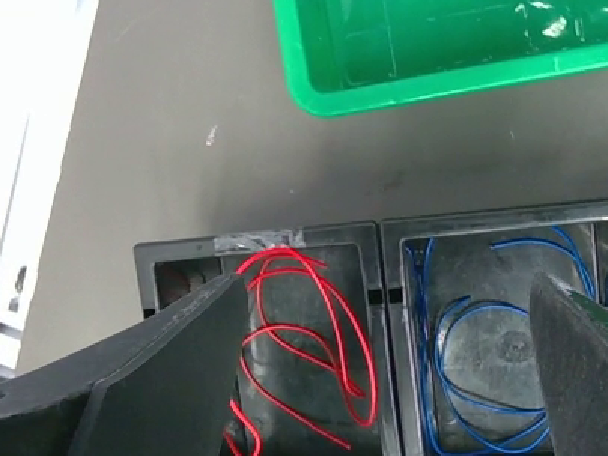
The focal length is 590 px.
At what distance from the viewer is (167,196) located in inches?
14.81

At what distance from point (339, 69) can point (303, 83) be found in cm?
6.0

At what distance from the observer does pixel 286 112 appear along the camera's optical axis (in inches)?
13.75

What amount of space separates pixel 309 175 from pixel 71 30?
0.579 ft

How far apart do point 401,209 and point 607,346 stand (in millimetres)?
251

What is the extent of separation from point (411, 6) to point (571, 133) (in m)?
0.113

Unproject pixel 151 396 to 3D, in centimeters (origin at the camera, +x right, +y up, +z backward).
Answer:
(-2.4, -2.6, -9.6)

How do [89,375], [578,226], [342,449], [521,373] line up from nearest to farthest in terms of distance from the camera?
[89,375], [578,226], [521,373], [342,449]

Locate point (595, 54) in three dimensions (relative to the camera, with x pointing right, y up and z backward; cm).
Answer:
(12.9, 7.7, -24.5)

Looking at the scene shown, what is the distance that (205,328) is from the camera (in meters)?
0.122

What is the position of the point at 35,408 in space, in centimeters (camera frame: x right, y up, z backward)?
(-3.0, -2.1, -7.1)

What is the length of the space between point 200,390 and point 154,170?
0.275m

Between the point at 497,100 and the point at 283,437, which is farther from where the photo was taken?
the point at 283,437

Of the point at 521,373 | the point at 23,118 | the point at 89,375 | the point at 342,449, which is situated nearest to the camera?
the point at 89,375

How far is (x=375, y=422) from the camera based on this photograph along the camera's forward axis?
0.354 m

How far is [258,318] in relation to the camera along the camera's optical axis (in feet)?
1.214

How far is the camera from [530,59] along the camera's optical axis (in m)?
0.255

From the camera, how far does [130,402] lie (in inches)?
3.50

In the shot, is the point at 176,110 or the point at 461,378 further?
the point at 176,110

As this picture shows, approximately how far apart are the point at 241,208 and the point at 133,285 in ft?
0.292

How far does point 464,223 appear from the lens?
0.254m

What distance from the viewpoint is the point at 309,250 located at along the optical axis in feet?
1.093
